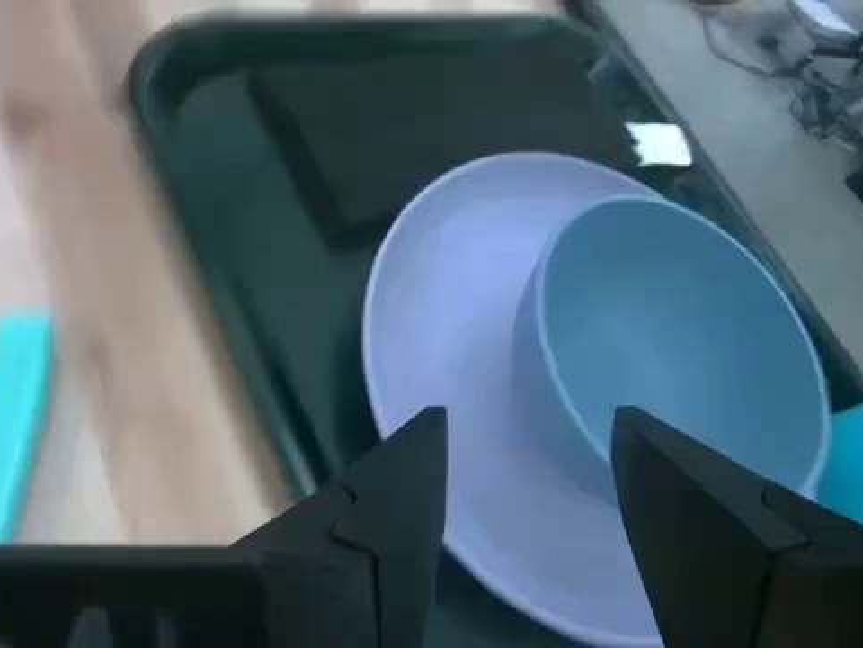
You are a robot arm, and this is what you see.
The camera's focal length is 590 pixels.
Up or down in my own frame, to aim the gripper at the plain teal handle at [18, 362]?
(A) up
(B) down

B

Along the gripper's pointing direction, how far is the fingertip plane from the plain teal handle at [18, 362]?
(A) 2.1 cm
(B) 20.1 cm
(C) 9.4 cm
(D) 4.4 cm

C

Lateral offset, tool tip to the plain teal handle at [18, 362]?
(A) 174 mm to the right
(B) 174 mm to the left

B

